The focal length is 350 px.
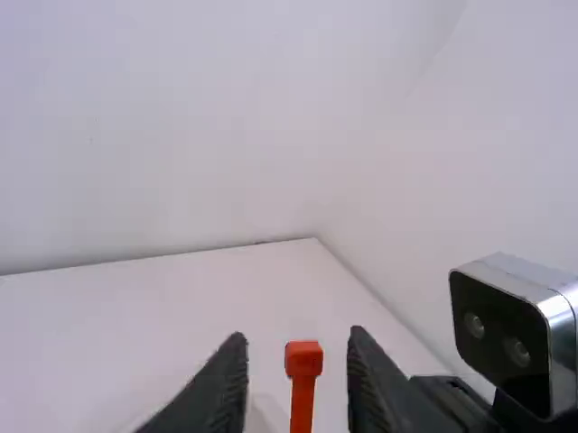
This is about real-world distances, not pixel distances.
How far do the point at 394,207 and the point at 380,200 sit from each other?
42 mm

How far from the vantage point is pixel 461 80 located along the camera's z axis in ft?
2.672

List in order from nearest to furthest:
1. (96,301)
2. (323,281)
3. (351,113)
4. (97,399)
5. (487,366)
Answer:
1. (487,366)
2. (97,399)
3. (96,301)
4. (351,113)
5. (323,281)

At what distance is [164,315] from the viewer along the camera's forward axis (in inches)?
21.02

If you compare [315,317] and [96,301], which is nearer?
[96,301]

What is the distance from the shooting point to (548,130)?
0.723m

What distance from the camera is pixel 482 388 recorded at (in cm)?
80.4

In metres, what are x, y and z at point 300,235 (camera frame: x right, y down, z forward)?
(0.010, 0.045, 1.009)

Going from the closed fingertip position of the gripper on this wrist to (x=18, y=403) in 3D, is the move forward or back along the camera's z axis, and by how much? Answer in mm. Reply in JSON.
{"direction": "forward", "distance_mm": 255}

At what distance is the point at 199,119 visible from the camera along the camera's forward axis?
0.527 meters

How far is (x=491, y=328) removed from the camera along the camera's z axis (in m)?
0.124

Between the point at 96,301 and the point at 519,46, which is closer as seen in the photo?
the point at 96,301

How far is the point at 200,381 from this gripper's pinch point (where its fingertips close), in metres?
0.035

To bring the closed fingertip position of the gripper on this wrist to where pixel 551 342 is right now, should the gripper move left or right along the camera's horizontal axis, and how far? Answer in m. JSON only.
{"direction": "right", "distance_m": 0.074}

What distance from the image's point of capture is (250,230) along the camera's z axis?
810 mm

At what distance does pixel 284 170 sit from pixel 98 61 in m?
0.426

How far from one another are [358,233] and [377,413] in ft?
3.052

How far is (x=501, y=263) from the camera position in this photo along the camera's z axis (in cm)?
13.0

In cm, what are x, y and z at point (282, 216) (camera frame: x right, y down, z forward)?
(-3.6, -0.7, 87.3)

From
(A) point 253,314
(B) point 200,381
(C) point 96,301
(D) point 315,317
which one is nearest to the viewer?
(B) point 200,381

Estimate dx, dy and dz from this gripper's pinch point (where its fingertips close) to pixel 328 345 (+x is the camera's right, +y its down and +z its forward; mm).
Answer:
(60, 210, 587)

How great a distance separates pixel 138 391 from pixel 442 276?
0.703m

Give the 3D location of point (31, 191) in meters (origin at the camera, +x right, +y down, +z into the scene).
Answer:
(-0.325, -0.035, 0.426)

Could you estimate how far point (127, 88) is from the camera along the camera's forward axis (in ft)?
1.402

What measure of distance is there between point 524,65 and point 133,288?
2.888 feet

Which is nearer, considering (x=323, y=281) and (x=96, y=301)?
(x=96, y=301)

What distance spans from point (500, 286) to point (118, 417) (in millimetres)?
426
